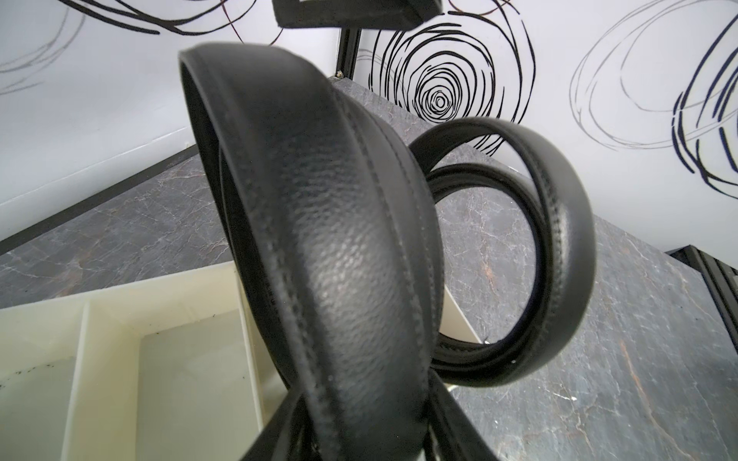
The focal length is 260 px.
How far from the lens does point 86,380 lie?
130 millimetres

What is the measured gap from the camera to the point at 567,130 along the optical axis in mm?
443

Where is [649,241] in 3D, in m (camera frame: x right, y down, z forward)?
(0.522, 0.014, 0.474)

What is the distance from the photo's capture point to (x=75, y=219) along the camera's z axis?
231mm

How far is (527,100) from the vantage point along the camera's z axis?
447 mm

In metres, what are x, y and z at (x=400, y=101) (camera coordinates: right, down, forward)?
(0.072, -0.262, 0.548)

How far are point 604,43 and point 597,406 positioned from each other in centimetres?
44.3

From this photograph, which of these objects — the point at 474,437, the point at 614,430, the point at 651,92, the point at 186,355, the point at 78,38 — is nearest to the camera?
the point at 474,437

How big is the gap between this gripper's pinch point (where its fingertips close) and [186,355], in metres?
0.166

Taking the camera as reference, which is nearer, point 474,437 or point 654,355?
point 474,437

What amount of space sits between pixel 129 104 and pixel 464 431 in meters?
0.376

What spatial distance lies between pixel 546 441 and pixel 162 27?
50.8 centimetres

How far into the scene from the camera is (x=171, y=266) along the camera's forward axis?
22.8cm

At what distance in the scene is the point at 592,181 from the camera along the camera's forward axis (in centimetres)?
46.5

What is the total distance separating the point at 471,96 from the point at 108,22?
1.635 ft

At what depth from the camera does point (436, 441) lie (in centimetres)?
7.3

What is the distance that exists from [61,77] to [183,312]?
219 millimetres

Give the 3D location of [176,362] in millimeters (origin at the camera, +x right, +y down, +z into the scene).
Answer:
(-137, 88, 185)

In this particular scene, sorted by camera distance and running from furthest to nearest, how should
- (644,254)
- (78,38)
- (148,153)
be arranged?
(644,254) → (148,153) → (78,38)

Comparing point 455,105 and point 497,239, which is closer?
point 497,239

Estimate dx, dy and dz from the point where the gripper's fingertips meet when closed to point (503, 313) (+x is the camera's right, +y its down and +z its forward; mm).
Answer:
(150, 33, 188)

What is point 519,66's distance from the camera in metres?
0.425

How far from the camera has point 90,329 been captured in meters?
0.140

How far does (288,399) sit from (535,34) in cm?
53.8

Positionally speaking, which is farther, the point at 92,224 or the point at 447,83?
the point at 447,83

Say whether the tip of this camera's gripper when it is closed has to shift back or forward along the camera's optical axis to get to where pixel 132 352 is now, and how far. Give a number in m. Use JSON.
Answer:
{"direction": "forward", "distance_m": 0.080}

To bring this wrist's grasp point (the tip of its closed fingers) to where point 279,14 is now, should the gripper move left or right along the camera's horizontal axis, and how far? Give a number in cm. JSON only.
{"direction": "left", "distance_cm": 3.0}
